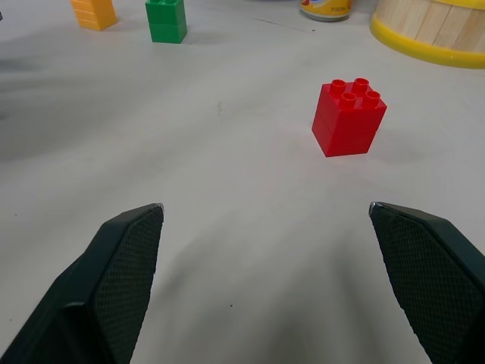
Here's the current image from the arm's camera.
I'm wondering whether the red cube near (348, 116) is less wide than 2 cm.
No.

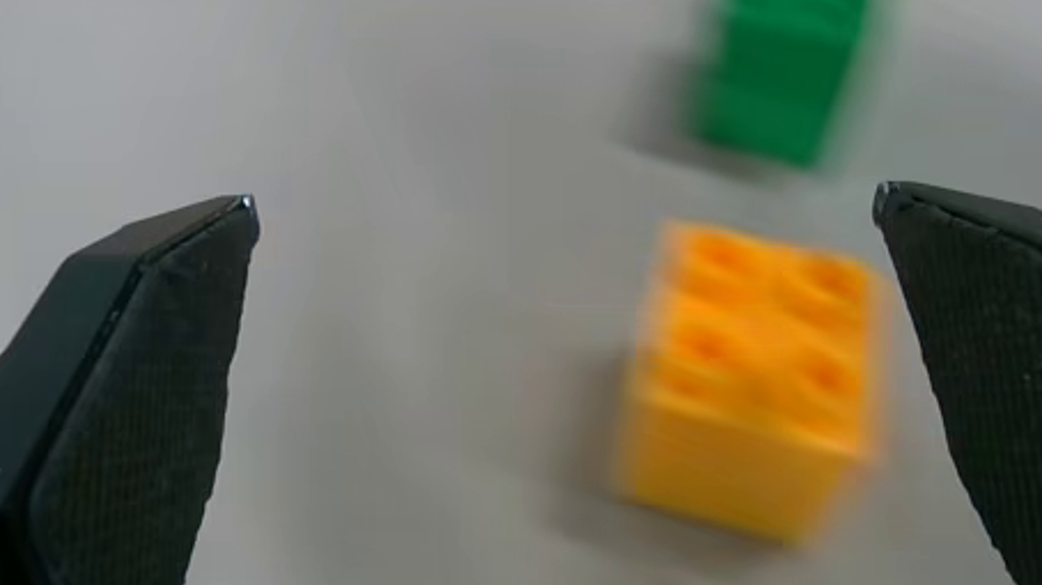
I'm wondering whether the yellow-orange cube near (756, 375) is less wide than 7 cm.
Yes.

